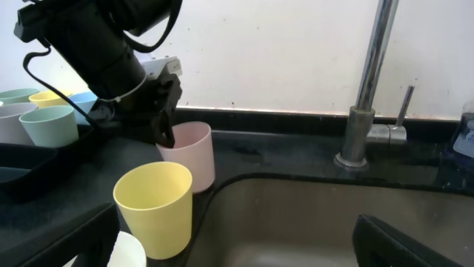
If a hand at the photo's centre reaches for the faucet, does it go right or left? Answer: right
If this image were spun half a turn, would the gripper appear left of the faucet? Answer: no
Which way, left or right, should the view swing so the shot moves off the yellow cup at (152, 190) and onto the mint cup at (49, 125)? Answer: left
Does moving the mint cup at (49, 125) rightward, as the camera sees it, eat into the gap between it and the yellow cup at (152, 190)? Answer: yes
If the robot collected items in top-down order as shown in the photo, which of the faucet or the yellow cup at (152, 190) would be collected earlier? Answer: the faucet
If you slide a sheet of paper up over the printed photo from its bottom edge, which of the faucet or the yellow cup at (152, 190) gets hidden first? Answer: the yellow cup
